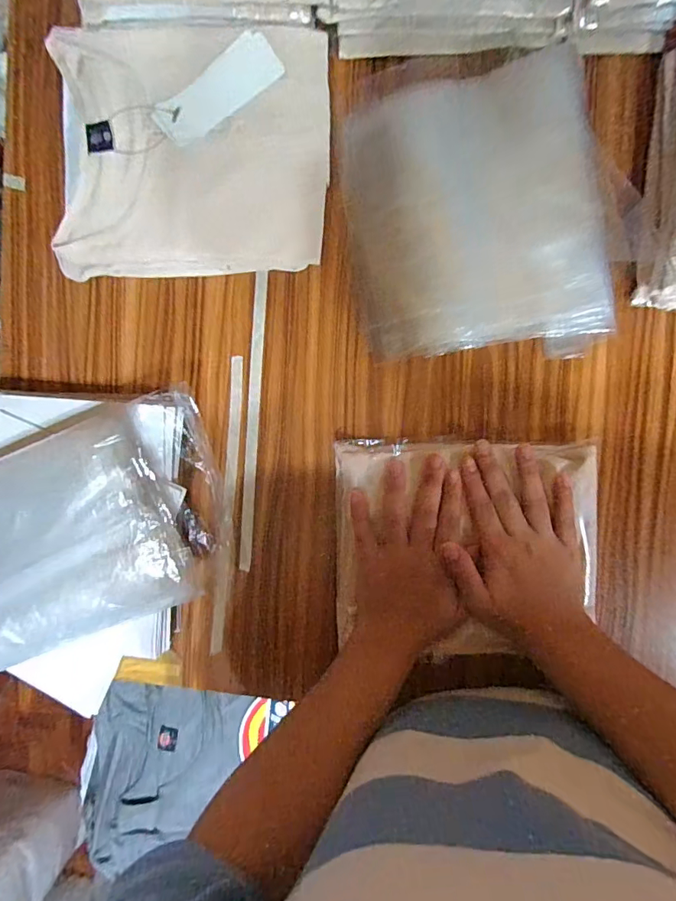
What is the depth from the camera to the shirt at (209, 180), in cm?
44.9
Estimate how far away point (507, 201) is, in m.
0.422
